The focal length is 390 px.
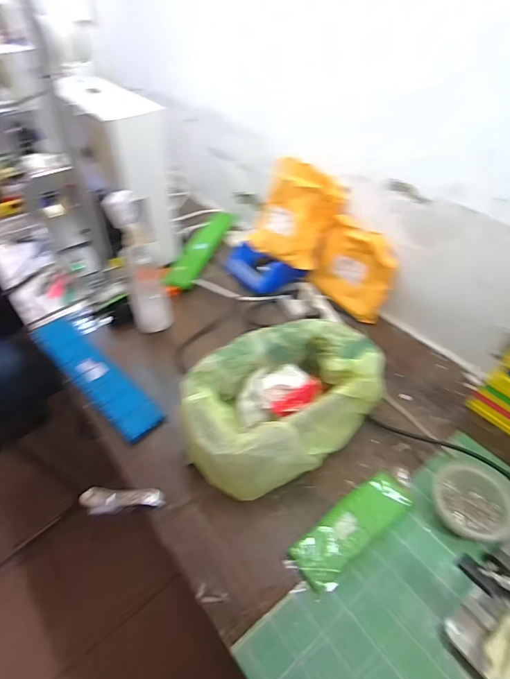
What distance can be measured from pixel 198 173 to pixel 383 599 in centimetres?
104.6

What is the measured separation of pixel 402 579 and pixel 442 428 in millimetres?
235

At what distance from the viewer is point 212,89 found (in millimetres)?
1022

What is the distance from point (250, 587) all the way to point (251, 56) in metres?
1.062

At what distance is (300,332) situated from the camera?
61.6cm

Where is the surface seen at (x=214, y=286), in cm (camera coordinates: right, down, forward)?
(-9.2, -11.9, 84.9)

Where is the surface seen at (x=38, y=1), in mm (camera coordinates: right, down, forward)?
(-655, -1023, 1128)

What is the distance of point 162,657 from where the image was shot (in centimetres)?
108.1

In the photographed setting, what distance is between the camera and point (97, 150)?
721 mm

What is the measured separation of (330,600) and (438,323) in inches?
19.49

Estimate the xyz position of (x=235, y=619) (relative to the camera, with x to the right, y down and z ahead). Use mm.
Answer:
(-23, 320, 446)

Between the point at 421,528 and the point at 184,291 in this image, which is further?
the point at 184,291

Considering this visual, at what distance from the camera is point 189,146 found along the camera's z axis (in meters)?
1.064

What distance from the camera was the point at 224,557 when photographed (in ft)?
1.613

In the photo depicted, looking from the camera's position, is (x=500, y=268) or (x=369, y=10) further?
(x=369, y=10)

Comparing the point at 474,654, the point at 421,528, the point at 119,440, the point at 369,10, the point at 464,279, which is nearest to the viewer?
the point at 474,654

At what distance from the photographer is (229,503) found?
21.39 inches

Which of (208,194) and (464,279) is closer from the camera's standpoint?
(464,279)

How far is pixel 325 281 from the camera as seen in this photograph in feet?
2.768

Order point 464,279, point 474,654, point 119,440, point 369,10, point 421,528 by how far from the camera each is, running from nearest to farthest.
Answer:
point 474,654 → point 421,528 → point 119,440 → point 464,279 → point 369,10

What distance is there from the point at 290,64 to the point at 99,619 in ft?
4.782

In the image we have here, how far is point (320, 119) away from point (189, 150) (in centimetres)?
38.7

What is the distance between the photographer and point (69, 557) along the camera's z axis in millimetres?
1059
